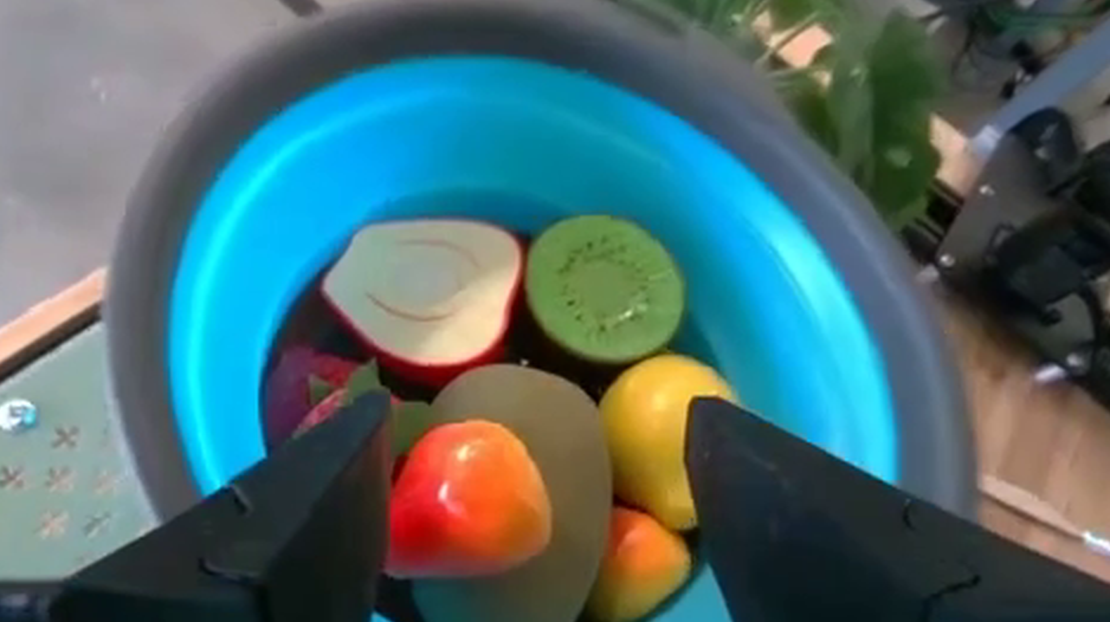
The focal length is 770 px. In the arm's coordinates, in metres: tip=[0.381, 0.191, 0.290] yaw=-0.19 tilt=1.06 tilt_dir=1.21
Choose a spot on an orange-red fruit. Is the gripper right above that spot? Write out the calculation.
Orange-red fruit: at (469, 504)
Where the gripper would land: (446, 566)
Gap right in the image ≈ 0.002 m
Gap up in the image ≈ 0.009 m
Image right, in the arm's axes = (cos(yaw), sin(yaw)) = (cos(-0.19), sin(-0.19)) = (0.982, -0.189)
Image up, in the arm's axes = (-sin(yaw), cos(yaw)) = (0.189, 0.982)
Move = gap right × image right + gap up × image up = 0.002 × (0.982, -0.189) + 0.009 × (0.189, 0.982) = (0.004, 0.008) m
Target = tip + move = (0.381, 0.191) + (0.004, 0.008) = (0.385, 0.199) m
Length of the move = √(0.004² + 0.008²) = 0.009 m
Lined up (within 0.02 m)? 0.009 < 0.02, so yes
